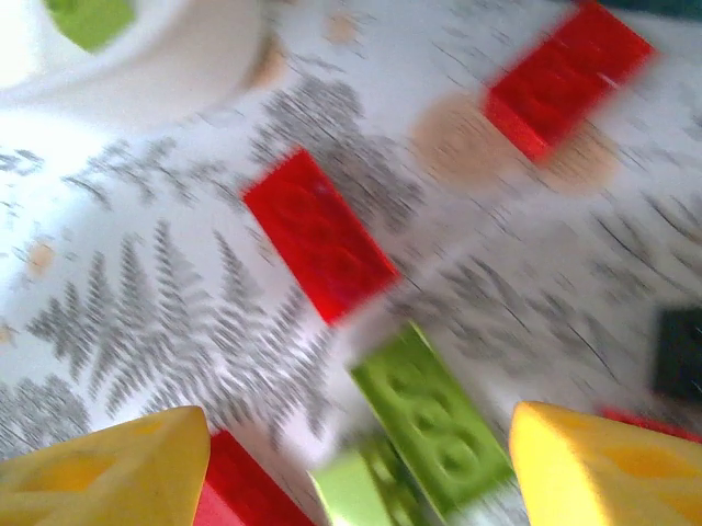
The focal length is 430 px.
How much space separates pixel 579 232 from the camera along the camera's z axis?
0.160 m

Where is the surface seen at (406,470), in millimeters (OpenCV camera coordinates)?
(19, 75, 154)

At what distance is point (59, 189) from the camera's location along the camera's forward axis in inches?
8.56

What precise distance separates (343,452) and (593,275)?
11.7cm

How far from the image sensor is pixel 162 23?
0.135m

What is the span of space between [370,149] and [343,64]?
0.141 ft

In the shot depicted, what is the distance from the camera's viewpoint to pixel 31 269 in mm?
215

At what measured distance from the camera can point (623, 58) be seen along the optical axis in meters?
0.142

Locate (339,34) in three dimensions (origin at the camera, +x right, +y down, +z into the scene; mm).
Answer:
(-7, -104, 193)

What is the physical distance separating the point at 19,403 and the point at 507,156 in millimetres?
252

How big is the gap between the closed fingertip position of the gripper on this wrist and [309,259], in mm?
78

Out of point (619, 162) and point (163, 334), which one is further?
point (163, 334)

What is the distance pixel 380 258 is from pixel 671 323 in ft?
0.347

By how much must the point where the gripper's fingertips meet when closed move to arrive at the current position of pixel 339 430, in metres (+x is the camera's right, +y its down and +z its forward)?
(-0.007, 0.031, 0.077)

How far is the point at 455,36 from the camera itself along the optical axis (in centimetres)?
18.1

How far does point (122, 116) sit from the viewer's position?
181 mm

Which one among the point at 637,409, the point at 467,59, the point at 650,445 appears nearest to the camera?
the point at 650,445

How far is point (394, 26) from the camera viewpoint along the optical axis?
188 millimetres

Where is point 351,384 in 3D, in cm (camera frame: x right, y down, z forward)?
(-0.1, 4.9, 17.2)

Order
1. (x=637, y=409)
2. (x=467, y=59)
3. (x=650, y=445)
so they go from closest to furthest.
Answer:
(x=650, y=445)
(x=637, y=409)
(x=467, y=59)

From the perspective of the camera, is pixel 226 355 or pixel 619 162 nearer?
pixel 619 162

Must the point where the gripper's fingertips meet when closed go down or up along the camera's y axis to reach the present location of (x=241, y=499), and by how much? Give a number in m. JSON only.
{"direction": "down", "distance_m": 0.054}

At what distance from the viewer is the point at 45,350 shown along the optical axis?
0.206 meters

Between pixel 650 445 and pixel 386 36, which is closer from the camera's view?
pixel 650 445

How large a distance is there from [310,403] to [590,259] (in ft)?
0.400

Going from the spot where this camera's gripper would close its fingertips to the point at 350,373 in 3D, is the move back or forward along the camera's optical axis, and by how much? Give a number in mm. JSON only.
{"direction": "forward", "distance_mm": 66}

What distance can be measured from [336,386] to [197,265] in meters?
0.083
